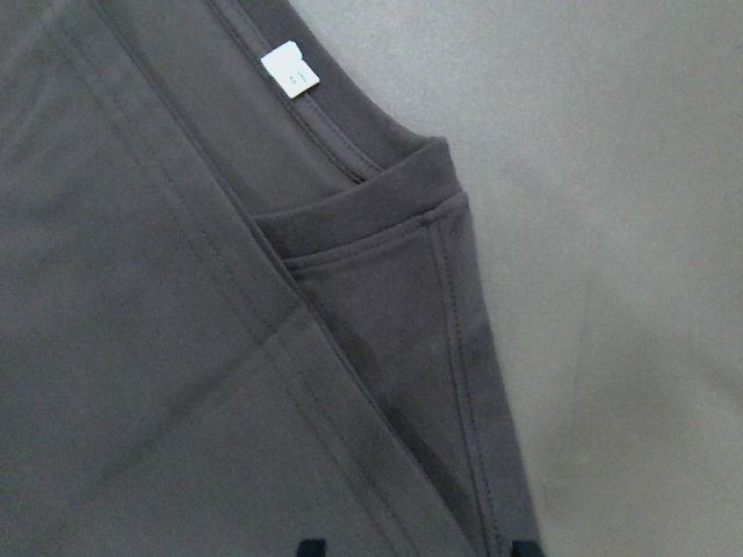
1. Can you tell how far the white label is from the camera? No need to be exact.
19 cm
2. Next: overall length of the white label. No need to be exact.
2 cm
